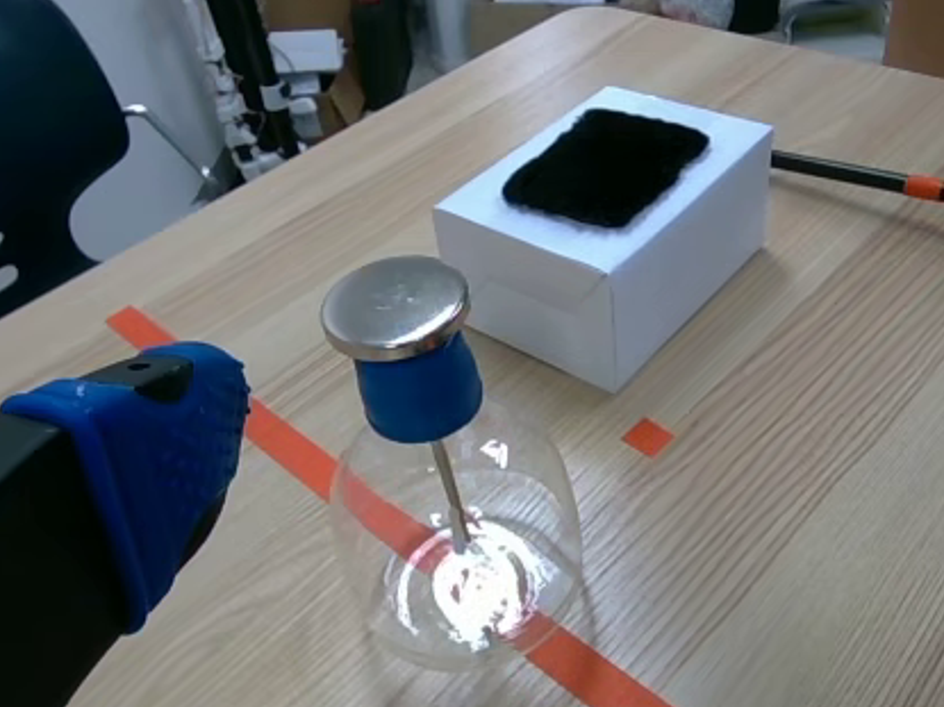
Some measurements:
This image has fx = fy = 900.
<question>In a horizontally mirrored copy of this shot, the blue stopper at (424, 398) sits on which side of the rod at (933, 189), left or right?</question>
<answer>right</answer>
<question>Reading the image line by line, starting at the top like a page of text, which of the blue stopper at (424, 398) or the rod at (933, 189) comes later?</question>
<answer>the blue stopper</answer>
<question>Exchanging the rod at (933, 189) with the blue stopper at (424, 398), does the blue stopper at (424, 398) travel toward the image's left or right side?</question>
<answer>right</answer>
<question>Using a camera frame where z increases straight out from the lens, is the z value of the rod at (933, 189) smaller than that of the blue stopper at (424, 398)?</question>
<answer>no</answer>
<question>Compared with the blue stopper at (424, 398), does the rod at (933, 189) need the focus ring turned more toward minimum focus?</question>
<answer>no</answer>
